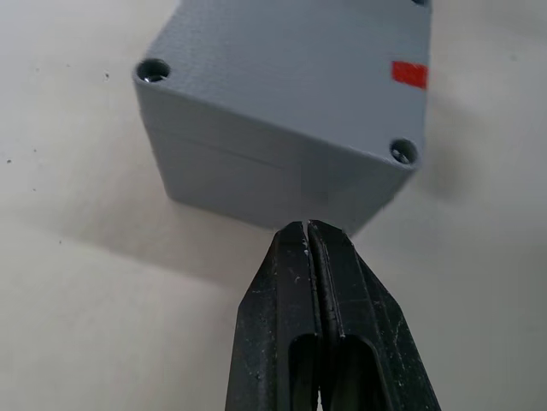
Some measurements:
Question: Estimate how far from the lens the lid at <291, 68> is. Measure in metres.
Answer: 0.087 m.

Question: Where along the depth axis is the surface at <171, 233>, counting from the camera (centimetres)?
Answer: 12.0 cm.

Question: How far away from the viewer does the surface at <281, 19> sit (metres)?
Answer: 0.095 m.

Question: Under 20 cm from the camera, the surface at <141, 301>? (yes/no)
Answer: Yes.

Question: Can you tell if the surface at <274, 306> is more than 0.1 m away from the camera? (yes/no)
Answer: No.

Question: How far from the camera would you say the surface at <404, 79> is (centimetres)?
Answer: 9.3 cm.

